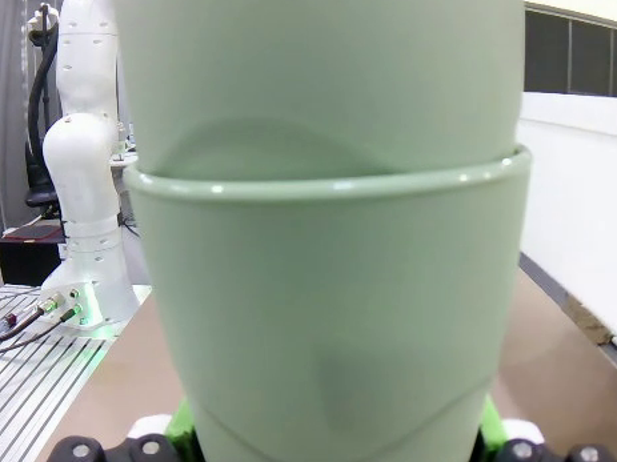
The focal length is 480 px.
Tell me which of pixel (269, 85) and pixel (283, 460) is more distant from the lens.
pixel (283, 460)
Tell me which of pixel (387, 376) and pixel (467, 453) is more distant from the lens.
pixel (467, 453)
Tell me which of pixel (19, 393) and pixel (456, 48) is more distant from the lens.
pixel (19, 393)
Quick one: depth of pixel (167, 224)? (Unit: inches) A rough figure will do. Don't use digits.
three inches
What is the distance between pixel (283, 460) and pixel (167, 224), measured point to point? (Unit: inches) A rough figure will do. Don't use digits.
two inches
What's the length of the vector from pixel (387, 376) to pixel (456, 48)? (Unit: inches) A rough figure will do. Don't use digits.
two inches
